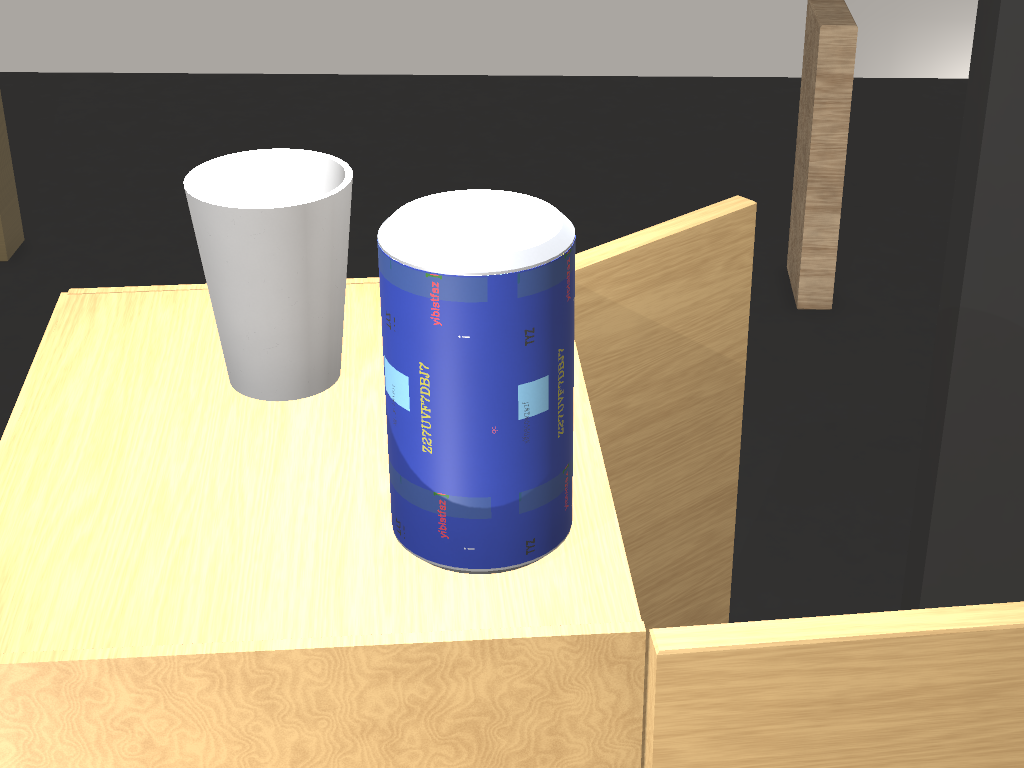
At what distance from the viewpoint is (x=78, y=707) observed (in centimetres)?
54.0

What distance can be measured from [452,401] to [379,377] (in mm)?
172

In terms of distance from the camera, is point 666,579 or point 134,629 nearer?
point 134,629

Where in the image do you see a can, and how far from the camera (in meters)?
(479,377), 0.531 meters

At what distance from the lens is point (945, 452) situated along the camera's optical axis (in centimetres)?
216.1

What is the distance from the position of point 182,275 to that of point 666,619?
10.078 feet

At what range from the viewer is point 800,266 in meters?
3.636

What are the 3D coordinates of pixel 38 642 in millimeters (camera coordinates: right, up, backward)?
(-157, -86, -540)

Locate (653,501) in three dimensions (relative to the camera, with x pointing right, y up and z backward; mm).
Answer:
(80, -66, -916)

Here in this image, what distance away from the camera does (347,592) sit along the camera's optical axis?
564 millimetres

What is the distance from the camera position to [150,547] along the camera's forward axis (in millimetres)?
589

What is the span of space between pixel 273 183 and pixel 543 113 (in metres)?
4.285

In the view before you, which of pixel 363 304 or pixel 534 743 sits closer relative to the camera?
pixel 534 743

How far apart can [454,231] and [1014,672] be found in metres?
0.242

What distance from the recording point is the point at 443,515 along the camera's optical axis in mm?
559

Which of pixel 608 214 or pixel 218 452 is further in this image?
pixel 608 214

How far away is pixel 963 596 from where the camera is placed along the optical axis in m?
2.268

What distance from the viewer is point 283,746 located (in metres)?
0.554
